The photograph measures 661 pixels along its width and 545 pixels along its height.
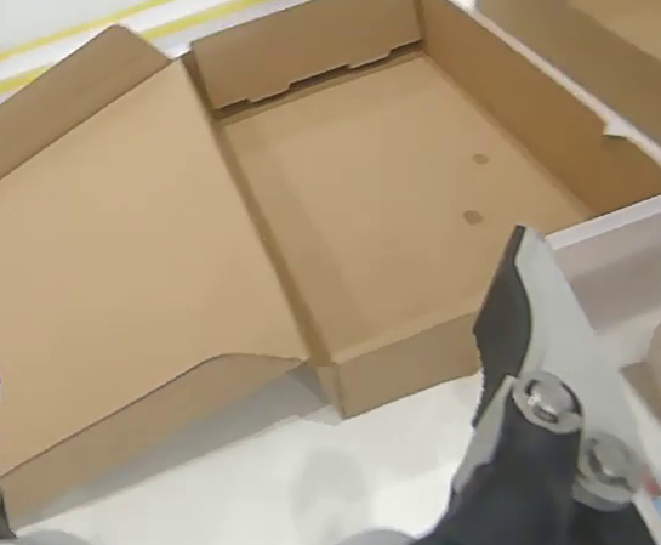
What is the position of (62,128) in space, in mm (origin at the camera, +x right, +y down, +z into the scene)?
(-231, -124, 465)

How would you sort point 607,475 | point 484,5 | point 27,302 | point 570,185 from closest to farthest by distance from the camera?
point 607,475, point 27,302, point 570,185, point 484,5

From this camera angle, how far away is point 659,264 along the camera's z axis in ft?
1.142

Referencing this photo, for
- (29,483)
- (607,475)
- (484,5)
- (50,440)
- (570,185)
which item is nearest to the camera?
(607,475)

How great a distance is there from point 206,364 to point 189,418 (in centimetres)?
4.0

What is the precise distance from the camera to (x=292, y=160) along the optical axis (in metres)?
0.464

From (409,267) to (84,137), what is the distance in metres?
0.283

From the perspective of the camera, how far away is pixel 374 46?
20.37 inches

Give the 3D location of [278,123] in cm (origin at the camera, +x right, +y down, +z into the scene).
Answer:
(-4.3, -12.8, 49.3)

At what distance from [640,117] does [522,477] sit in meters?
0.427

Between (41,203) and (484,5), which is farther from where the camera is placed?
(484,5)

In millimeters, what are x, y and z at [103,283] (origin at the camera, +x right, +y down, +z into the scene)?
(-145, 9, 362)

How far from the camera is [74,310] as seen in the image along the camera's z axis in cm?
35.8

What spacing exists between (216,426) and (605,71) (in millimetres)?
370

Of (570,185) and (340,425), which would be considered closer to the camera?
(340,425)

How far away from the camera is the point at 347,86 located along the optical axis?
513 millimetres

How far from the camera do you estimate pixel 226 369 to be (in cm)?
26.3

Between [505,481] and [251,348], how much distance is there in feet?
0.617

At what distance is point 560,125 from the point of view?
0.409 metres

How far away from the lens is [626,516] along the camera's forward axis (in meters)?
0.092

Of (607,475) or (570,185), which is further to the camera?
(570,185)

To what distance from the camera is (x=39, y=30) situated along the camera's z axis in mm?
2141

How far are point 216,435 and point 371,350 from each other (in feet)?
0.356
